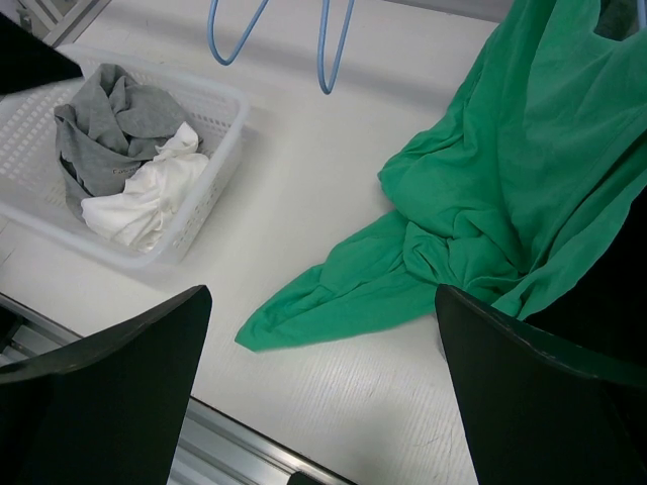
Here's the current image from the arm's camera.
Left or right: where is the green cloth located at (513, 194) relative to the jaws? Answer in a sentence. To grasp the green cloth located at (513, 194), the jaws have to slide right.
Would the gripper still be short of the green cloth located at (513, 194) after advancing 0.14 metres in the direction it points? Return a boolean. True
